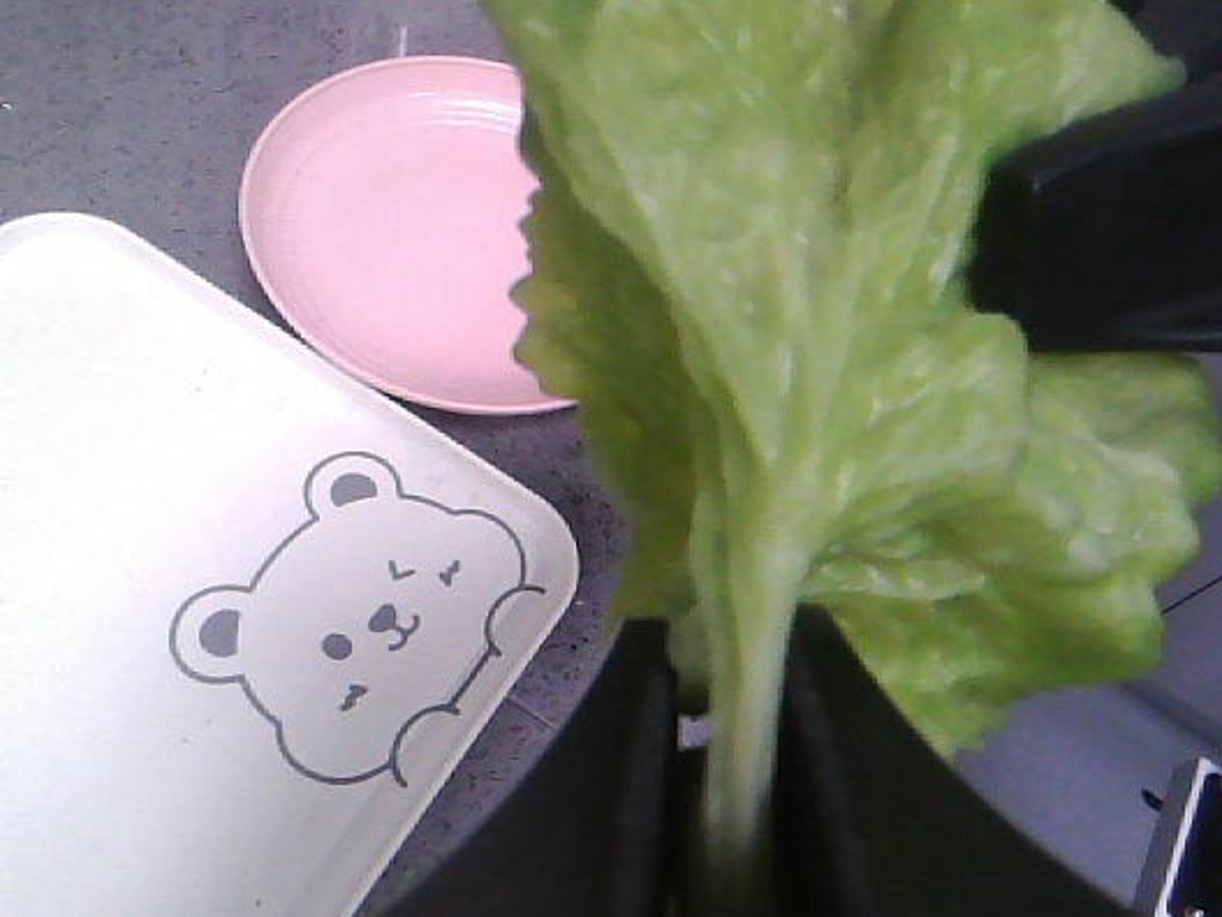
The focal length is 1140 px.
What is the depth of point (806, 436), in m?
0.104
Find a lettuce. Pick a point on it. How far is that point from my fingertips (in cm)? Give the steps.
Where the fingertips would meet: at (717, 683), depth: about 12.0 cm
Lettuce: at (778, 91), depth: about 11.9 cm
Forward = object depth - fingertip depth = 11.9 - 12.0 = -0.1 cm
Right of the fingertips: about 0.6 cm
Down from the fingertips: about -6.2 cm
Straight-line distance = sqrt(forward^2 + right^2 + down^2) = sqrt((-0.1)^2 + 0.6^2 + (-6.2)^2) = 6.2 cm
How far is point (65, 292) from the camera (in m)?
0.449
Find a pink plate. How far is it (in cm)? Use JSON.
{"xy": [387, 184], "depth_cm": 52.3}
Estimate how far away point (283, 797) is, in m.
0.378
